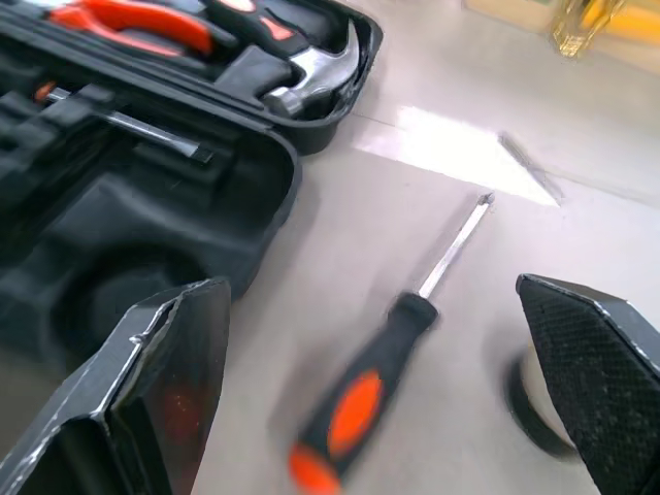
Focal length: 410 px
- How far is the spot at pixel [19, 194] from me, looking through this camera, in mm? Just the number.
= 175
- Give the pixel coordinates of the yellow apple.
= No yellow apple in view.
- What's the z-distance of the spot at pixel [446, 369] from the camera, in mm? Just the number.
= 184
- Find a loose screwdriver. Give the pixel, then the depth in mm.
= [387, 397], 168 mm
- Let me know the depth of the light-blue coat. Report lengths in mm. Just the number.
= Light-blue coat not found.
